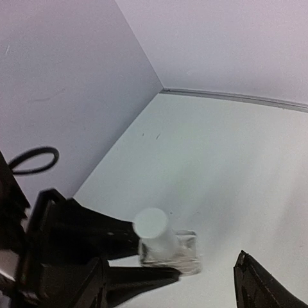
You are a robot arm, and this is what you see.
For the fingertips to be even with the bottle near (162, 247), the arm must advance 10 millimetres.
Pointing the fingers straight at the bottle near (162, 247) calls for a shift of 7 millimetres to the left and 1 millimetre up.
